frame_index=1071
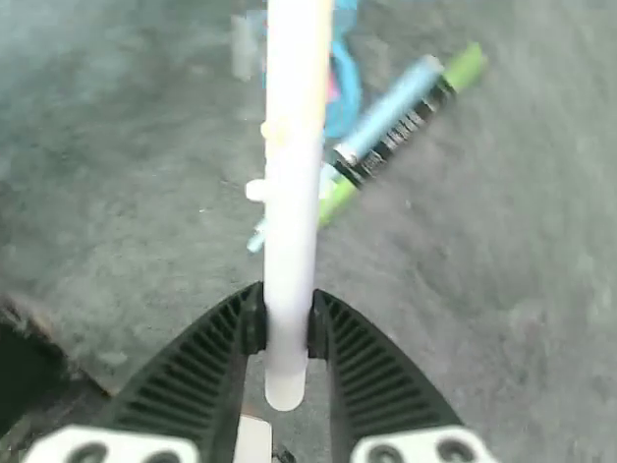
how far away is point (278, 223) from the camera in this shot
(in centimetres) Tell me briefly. 11.0 cm, roughly.
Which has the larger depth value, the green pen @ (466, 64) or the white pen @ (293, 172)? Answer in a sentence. The green pen lies farther out.
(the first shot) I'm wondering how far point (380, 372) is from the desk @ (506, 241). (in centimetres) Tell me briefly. Just about 19.2 cm.
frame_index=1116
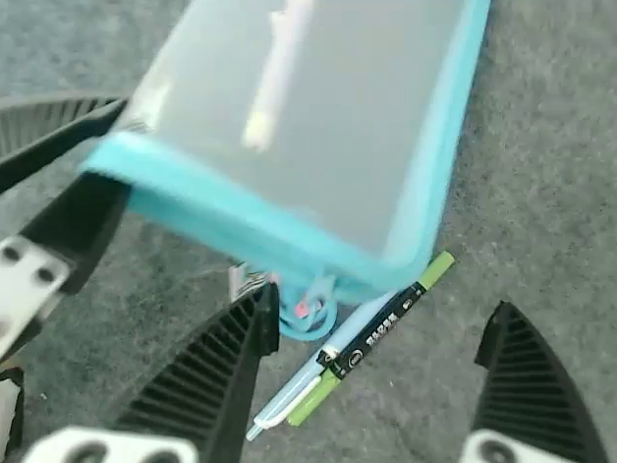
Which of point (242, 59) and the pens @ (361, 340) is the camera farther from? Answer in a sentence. The more distant is the pens @ (361, 340).
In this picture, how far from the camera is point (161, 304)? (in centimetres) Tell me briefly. 26.4 cm or so.
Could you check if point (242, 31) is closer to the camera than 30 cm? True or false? True
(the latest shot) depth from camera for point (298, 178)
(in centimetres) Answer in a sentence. The depth is 16.2 cm.
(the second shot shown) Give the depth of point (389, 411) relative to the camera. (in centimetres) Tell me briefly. 27.6 cm, roughly.
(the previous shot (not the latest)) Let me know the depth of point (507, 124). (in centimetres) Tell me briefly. Somewhere near 24.9 cm.
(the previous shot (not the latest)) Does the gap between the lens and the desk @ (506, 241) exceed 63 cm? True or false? False
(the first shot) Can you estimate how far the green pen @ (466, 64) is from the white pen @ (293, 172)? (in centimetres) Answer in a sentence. My estimate is 17.8 cm.
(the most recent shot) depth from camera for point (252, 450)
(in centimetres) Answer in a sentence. I'd say 27.5 cm.
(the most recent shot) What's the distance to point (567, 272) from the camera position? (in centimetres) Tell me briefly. Estimated at 27.3 cm.
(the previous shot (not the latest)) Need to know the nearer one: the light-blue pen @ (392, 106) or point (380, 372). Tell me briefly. Closer: point (380, 372)
